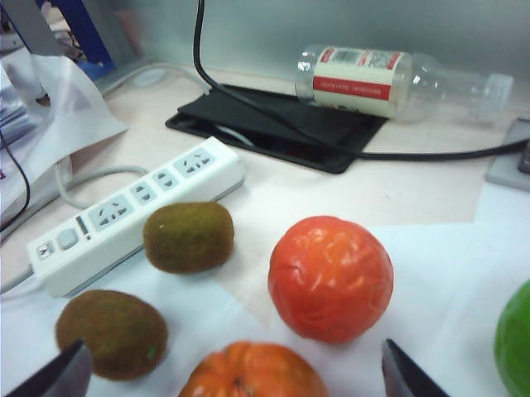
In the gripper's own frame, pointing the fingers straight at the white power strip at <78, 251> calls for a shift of 15.1 centimetres to the left and 11.7 centimetres down.
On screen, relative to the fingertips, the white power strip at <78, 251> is higher.
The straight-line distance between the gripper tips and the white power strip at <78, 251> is 25.8 centimetres.
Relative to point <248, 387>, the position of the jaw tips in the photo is higher.
